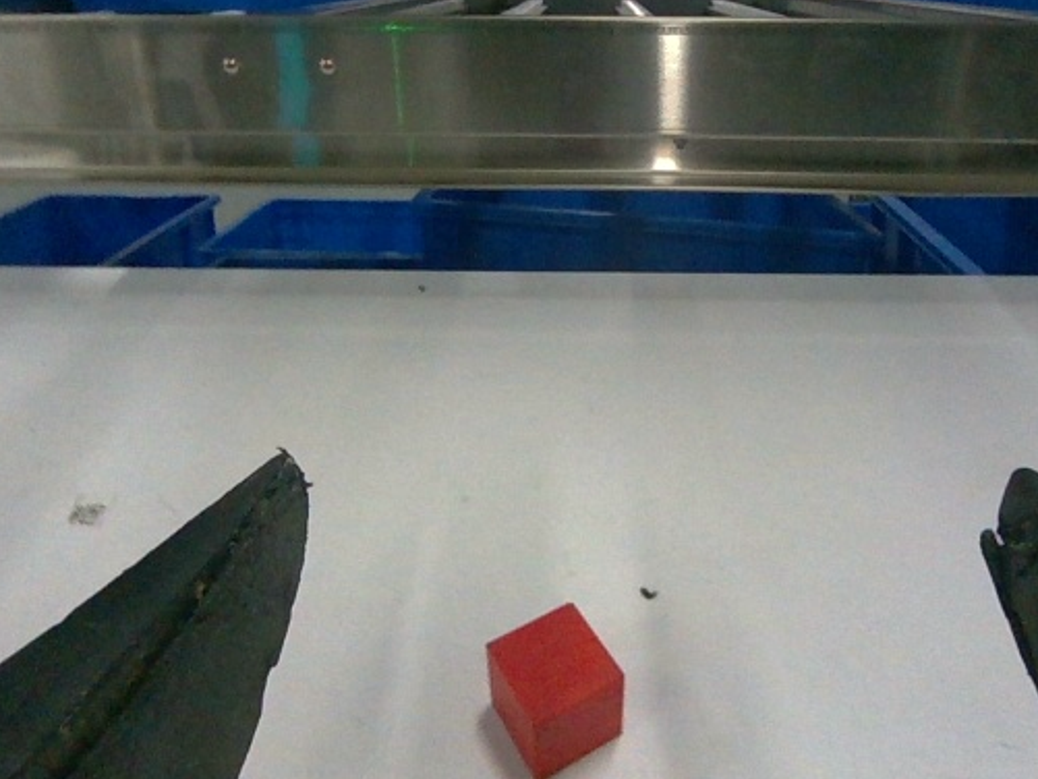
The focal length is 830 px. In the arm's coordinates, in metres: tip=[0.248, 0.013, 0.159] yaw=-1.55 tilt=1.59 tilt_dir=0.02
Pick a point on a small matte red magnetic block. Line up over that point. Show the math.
Small matte red magnetic block: pixel (554, 686)
Where the gripper would land: below the image
Error right in the image ~ -0.016 m
Error up in the image ~ 0.097 m
Image right, in the arm's axes = (cos(yaw), sin(yaw)) = (cos(-1.55), sin(-1.55)) = (0.021, -1.000)
Image up, in the arm's axes = (-sin(yaw), cos(yaw)) = (1.000, 0.021)
Move = error right * image right + error up * image up = -0.016 * (0.021, -1.000) + 0.097 * (1.000, 0.021) = (0.097, 0.018) m
Target = tip + move = (0.248, 0.013) + (0.097, 0.018) = (0.345, 0.031) m
Length of the move = sqrt(0.097**2 + 0.018**2) = 0.099 m
Lined up already (within 0.02 m)? 0.099 >= 0.02, so no
